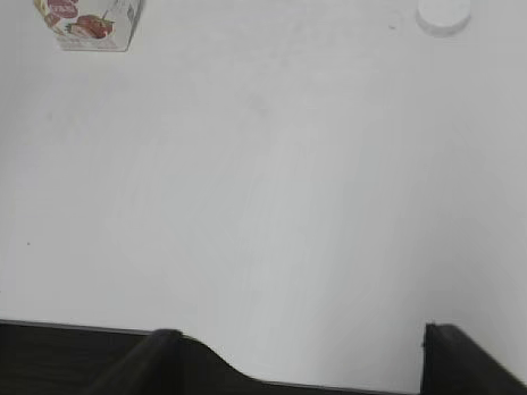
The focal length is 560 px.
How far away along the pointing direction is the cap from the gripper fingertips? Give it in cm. 34.2 centimeters.
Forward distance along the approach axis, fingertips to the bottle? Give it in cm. 34.0 centimeters.
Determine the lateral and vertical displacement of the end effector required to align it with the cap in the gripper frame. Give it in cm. 11.0 centimeters to the right, then 5.9 centimeters up.
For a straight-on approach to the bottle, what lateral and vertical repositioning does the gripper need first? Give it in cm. 14.8 centimeters to the left, then 5.3 centimeters up.
